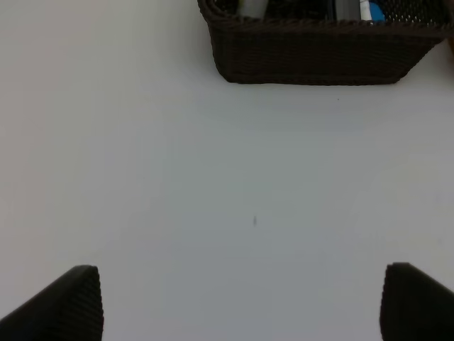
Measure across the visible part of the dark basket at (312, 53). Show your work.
True span ≈ 25.0 cm
Edges: (211, 42), (440, 42)
Span in the image = 440 - 211 = 229 px
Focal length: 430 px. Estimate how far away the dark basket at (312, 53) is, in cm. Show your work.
Depth = focal length · true span / span in the image = 430 · 25.0 / 229 = 46.9 cm
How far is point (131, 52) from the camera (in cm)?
54.5
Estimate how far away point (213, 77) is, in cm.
53.6
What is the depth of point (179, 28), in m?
0.589
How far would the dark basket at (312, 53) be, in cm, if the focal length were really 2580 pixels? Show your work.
Depth = focal length · true span / span in the image = 2580 · 25.0 / 229 = 281.7 cm
